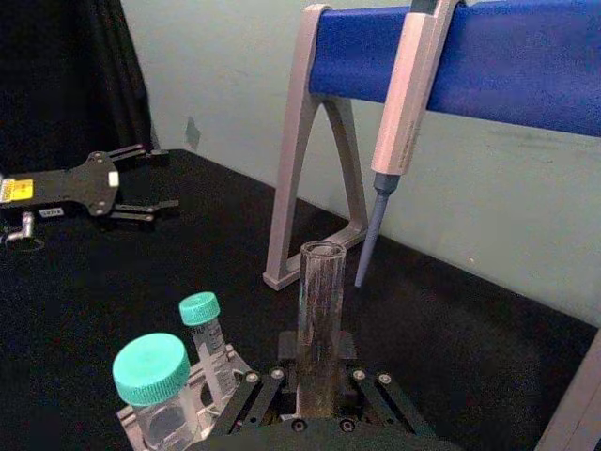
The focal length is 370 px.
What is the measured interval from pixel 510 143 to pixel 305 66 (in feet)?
0.662

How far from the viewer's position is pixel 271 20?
0.506 m

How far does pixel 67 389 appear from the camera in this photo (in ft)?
1.004

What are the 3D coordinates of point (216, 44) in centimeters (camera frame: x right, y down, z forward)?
(-13.7, -30.6, 62.0)

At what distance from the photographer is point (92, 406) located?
291 mm

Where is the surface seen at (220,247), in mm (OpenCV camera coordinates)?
(-102, 29, 485)

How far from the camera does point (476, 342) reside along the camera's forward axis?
1.083ft

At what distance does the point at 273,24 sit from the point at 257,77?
0.086 meters

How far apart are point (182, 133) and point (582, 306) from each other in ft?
2.542

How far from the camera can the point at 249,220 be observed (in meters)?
0.544

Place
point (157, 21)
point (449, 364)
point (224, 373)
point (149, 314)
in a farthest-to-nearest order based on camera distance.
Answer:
point (157, 21) → point (149, 314) → point (449, 364) → point (224, 373)

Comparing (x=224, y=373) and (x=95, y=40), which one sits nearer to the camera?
(x=224, y=373)

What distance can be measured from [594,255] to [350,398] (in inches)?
12.31

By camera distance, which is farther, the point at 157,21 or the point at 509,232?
the point at 157,21

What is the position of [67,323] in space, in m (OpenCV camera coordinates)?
(-0.236, 0.100, 0.375)

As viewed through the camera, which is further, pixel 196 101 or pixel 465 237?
pixel 196 101

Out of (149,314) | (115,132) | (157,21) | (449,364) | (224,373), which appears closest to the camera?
(224,373)

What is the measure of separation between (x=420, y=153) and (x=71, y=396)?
406 mm

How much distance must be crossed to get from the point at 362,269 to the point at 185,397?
159 mm

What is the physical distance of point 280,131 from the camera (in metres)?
0.584

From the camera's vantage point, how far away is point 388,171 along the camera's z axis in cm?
25.6

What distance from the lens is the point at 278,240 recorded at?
0.391 metres

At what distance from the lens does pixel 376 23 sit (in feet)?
0.913
